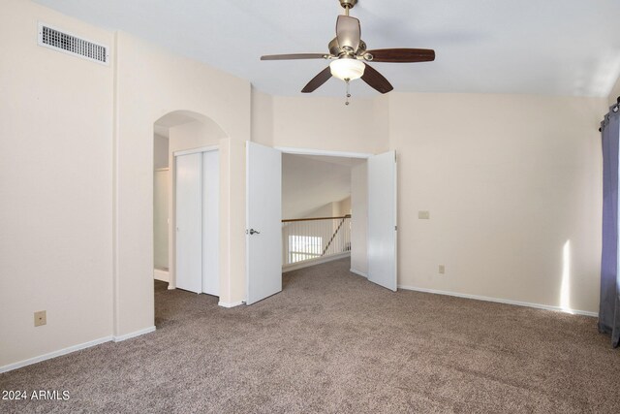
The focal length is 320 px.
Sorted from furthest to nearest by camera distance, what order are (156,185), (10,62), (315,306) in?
(156,185) → (315,306) → (10,62)

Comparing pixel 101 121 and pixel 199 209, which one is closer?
pixel 101 121

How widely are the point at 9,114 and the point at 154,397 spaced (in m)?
2.30

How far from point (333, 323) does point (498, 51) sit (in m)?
3.14

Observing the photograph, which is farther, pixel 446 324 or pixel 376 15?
pixel 446 324

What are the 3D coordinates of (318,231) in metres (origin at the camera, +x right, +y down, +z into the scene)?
(0.18, 0.54, 7.20)

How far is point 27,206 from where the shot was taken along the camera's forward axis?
2.49m

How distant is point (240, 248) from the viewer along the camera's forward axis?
13.3 ft

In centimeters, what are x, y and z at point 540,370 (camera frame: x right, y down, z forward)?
(173, 123, 242)

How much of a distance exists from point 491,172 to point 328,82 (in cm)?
243

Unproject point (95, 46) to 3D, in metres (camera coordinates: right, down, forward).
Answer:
(-1.90, -1.42, 2.84)

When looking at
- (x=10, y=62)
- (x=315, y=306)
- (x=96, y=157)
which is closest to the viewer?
(x=10, y=62)

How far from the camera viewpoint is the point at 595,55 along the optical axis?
119 inches

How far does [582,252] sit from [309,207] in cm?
728

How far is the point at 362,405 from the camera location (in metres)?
2.00

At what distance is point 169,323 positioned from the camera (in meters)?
3.37

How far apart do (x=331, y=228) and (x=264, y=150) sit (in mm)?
3682

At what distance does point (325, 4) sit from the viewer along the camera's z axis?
8.17ft

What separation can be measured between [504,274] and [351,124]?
2.98 metres

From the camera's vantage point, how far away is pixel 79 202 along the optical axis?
9.11ft

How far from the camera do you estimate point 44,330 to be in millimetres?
2572

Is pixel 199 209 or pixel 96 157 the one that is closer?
pixel 96 157

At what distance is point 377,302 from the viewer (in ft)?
13.6
